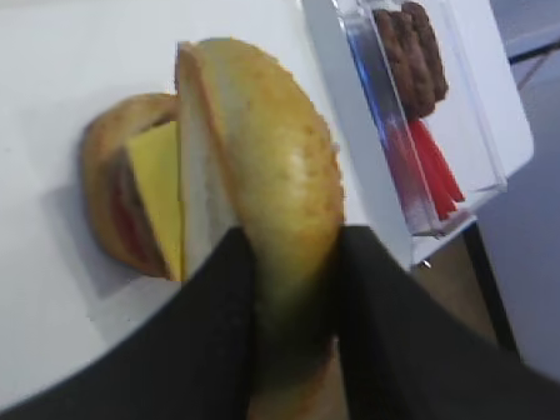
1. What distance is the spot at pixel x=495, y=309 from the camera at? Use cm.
191.0 cm
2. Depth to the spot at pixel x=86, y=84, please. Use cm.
30.8 cm
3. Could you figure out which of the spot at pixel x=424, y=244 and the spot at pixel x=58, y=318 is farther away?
The spot at pixel x=424, y=244
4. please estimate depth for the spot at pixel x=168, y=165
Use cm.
27.9 cm
